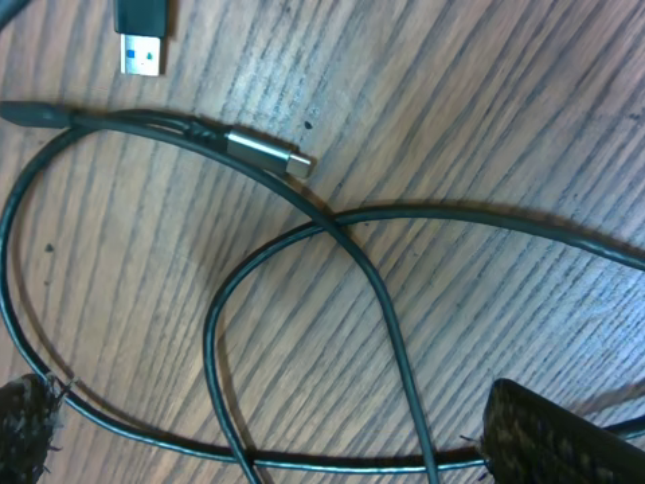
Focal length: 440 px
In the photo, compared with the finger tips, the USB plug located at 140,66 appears higher.
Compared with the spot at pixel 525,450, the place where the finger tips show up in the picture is higher.
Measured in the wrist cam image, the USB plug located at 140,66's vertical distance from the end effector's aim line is 0.06 m up.
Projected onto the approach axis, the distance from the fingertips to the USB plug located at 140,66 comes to 0.08 m.
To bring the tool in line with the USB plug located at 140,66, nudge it left.
